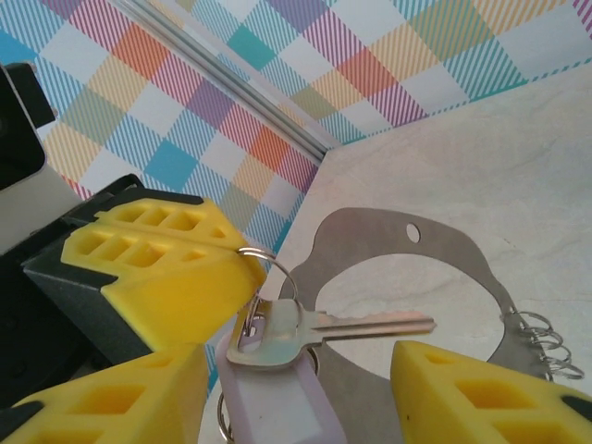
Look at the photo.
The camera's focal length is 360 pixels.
<question>Along the viewing direction, how far away is the surface at <252, 55>? Give it in centimetres.</question>
<answer>75.7 centimeters</answer>
<question>Based on this photo, what's the distance between the key at <370, 325> and the surface at <101, 43>? Give it in centimetres.</question>
<answer>84.1 centimeters</answer>
<question>Give me the range from the camera to the surface at <240, 346>. Give it in centimetres.</question>
<answer>9.8 centimeters</answer>
<question>From this vantage point, how far off is the surface at <191, 170>? Give it in centimetres.</question>
<answer>80.9 centimeters</answer>
<question>The surface at <73, 335> is how far from the surface at <240, 346>? Give it in centimetres.</question>
<answer>8.0 centimeters</answer>
<question>Pick the farther one: the surface at <73, 335> or the key at <370, 325>.</question>
<answer>the surface at <73, 335></answer>
<question>Along the optical axis, what's the offset from the surface at <370, 289> to the surface at <101, 43>? Give it in centimetres.</question>
<answer>18.0 centimeters</answer>
